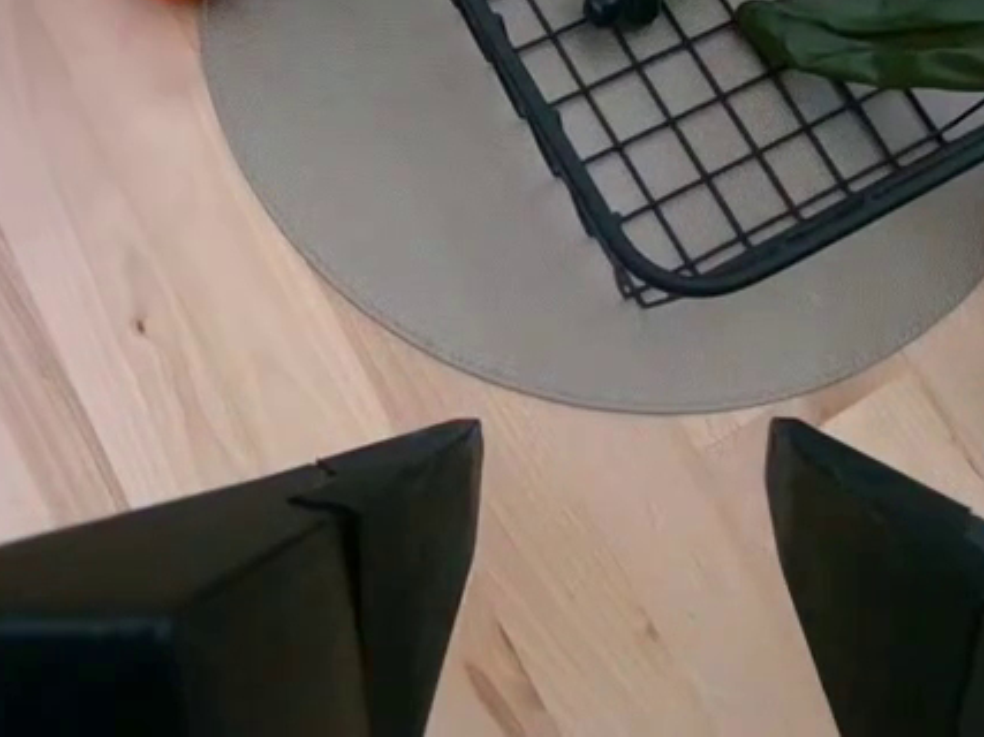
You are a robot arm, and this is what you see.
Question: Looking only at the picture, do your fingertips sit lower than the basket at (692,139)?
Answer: Yes.

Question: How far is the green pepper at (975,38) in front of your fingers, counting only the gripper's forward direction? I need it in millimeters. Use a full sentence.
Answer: Ignoring sideways offset, the green pepper at (975,38) is ahead of the fingertips along the tool axis by 186mm.

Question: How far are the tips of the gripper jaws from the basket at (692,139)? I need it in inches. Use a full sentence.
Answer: Right now, the basket at (692,139) is 9.2in from the gripper tips.

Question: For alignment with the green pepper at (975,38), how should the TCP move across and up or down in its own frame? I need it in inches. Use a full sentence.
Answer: It's 5.5in to the right and 2.3in up in the gripper's frame.

